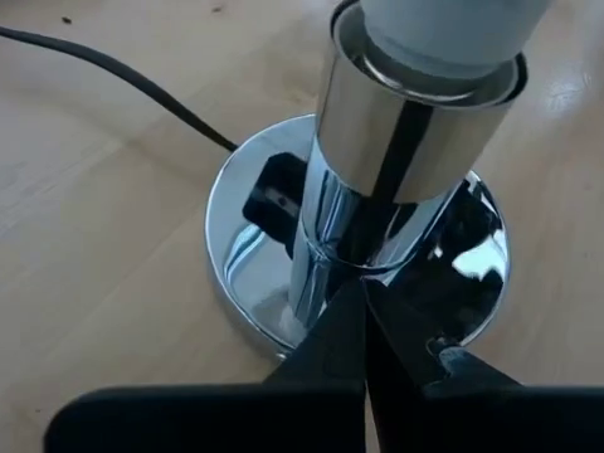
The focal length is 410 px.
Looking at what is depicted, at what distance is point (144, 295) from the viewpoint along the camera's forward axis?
137 mm

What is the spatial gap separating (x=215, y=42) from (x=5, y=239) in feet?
0.47

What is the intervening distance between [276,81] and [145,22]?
88 mm

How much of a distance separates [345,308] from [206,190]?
3.89 inches

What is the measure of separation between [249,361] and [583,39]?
282mm

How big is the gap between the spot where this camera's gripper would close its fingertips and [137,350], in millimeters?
71

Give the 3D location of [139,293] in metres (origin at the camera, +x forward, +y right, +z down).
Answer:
(0.137, -0.054, 0.022)

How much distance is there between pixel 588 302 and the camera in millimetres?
144

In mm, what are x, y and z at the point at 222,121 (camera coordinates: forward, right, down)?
(191, -37, -48)

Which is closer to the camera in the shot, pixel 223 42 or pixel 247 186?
pixel 247 186

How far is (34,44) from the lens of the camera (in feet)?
0.66

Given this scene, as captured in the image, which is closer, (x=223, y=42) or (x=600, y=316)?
(x=600, y=316)

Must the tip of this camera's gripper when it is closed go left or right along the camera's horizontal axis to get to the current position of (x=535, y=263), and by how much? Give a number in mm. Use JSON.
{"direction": "right", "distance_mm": 74}

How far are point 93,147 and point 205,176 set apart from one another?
49mm

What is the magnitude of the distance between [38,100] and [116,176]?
62 millimetres

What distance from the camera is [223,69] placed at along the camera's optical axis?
0.699 feet

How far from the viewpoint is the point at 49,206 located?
155 mm

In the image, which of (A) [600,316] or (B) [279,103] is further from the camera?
(B) [279,103]

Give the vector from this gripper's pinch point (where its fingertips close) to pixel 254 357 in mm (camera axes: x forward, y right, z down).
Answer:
(19, -31, 21)

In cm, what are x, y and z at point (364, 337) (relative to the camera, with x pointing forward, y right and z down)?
(7.4, 1.1, 2.0)

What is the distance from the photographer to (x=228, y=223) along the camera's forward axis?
0.481 ft

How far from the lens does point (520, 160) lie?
0.18 m

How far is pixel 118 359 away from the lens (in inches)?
4.89

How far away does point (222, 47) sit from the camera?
0.23 metres

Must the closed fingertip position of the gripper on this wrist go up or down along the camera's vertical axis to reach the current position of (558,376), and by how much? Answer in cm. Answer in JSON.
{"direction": "down", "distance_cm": 3.0}
